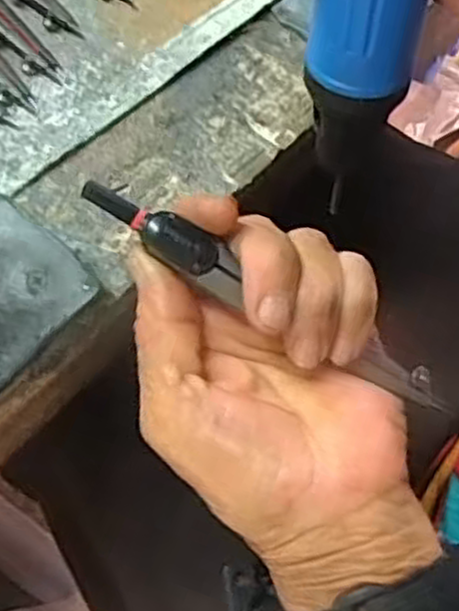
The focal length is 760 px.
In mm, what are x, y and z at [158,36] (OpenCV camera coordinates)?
(-31, -118, 332)

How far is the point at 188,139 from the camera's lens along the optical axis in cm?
31.5

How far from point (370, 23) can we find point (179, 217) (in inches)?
3.11

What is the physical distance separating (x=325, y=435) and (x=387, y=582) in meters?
0.044

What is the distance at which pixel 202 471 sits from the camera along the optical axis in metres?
0.221

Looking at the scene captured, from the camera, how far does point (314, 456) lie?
220 millimetres

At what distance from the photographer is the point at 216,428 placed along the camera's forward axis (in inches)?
8.70

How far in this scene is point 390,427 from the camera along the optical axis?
0.750 ft

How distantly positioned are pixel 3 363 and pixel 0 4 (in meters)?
0.165

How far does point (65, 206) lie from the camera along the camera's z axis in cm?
30.3

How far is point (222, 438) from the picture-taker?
0.220m

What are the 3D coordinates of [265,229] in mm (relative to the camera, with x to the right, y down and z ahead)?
(11, -23, 231)

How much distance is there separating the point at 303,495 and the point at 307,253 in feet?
0.232

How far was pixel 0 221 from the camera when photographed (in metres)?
0.288

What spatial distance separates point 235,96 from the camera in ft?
1.055

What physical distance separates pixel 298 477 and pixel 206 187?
13.5cm

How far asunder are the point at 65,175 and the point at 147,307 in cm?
10.0

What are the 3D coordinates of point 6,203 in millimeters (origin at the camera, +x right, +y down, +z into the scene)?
(-82, -38, 291)
